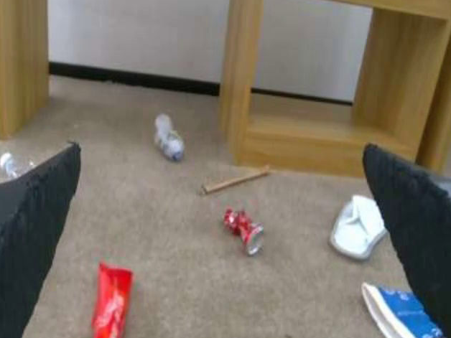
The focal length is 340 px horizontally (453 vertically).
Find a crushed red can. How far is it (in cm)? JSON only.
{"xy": [236, 221], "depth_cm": 73.0}
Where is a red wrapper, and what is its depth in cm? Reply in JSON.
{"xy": [114, 280], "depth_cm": 56.1}
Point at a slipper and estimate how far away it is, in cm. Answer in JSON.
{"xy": [358, 228], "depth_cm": 78.8}
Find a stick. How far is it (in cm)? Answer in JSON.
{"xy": [207, 189], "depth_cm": 86.8}
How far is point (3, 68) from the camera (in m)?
0.911
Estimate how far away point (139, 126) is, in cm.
116.9
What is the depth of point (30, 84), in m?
1.107
